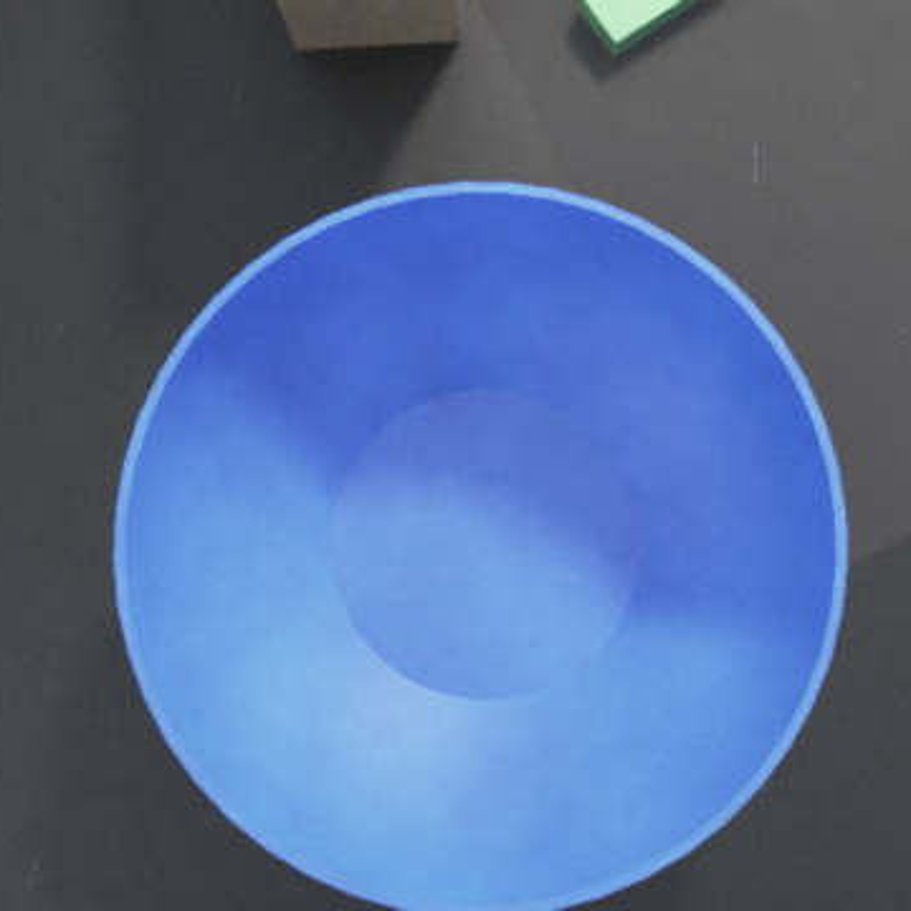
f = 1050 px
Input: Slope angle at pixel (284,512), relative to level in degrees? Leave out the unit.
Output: 44
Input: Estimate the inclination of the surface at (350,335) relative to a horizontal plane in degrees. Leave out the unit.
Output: 49
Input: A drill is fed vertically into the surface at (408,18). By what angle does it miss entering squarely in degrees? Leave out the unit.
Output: 90
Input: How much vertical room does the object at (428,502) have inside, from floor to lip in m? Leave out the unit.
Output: 0.080
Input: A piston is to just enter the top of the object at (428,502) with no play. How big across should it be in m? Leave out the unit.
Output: 0.243
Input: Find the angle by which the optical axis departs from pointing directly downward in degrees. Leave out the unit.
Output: 7
